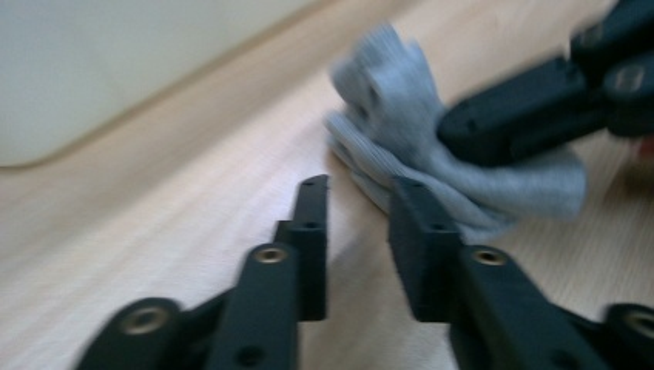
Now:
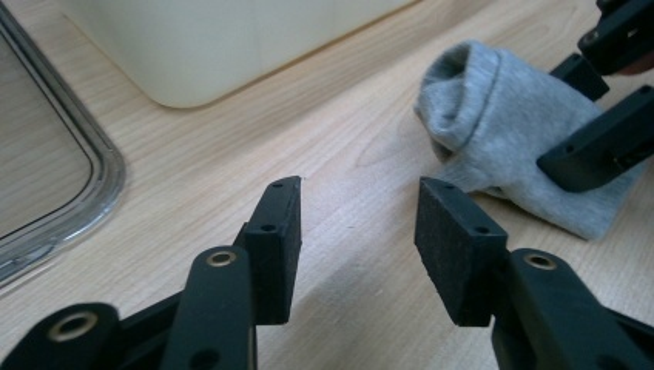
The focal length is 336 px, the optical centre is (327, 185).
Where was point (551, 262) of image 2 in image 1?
on the gripper
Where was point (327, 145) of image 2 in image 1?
[204, 210]
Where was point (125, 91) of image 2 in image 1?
out of view
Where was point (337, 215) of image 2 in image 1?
hidden
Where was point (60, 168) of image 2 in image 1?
out of view
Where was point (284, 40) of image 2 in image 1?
[151, 63]
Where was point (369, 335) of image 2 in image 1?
out of view
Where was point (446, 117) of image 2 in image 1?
moved
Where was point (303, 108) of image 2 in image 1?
[180, 154]
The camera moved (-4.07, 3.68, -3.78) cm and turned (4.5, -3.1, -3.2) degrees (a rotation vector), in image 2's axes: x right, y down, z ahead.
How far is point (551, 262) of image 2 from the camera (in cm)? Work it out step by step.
In image 1: it moves with the camera, so can't triangulate
Estimated depth ≈ 6.4 cm
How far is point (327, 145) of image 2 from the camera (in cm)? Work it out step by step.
In image 1: (204, 210)
Lens distortion: small
Without the rotation = (204, 210) rotated by (-4.5, 3.1, 3.2) degrees = (221, 230)
Disparity in x = 221 − 327 = -106 px
Pixels from centre = 221 − 327 = -106 px
Depth = (focal length × move right − pixels from centre × move ahead) / disparity = (336 × (-4.07) − (-106) × (-3.78)) / (-106) = (-1367.52 − 400.68) / (-106) = -1768.2 / (-106) = 16.7 cm
